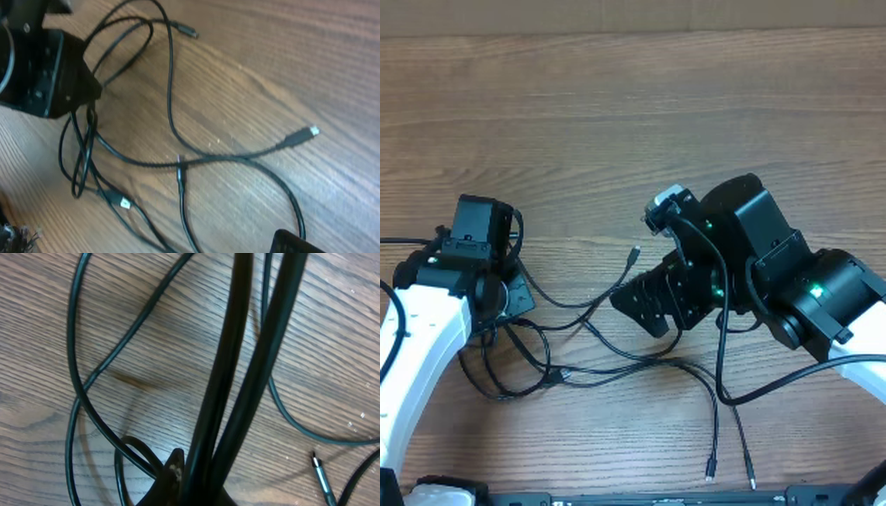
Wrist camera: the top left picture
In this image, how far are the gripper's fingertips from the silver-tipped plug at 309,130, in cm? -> 24
